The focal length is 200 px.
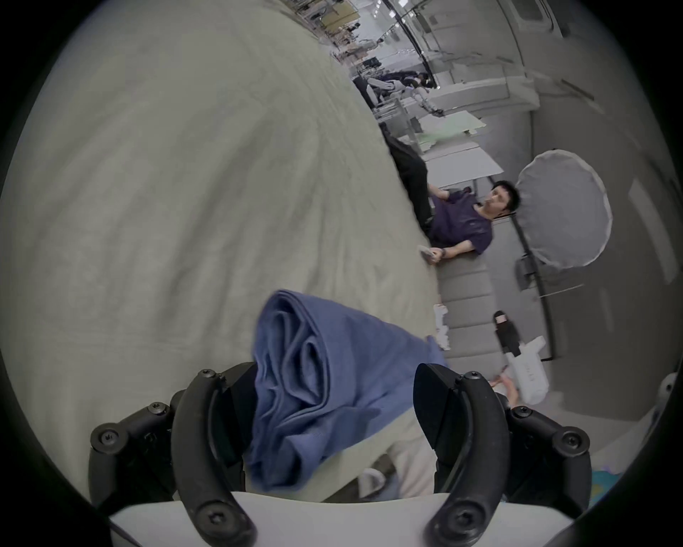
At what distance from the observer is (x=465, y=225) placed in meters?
1.08

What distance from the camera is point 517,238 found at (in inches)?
46.72

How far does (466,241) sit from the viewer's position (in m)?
1.09

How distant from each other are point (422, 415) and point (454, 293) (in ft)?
3.96

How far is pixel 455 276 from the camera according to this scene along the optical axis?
114.6 centimetres

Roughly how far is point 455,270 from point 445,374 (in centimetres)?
127.3

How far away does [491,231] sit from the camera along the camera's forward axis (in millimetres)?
1057

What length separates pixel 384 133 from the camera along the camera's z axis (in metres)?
0.80

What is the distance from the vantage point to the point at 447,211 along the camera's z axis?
1.14 m

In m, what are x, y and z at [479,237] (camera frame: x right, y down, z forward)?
(0.856, -0.231, 1.062)

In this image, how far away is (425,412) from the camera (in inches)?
3.42

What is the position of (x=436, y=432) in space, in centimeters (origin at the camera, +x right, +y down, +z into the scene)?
(4.6, 7.7, 7.2)

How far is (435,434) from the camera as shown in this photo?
0.07 metres

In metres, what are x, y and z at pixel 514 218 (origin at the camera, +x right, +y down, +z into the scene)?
(1.338, -0.433, 1.155)
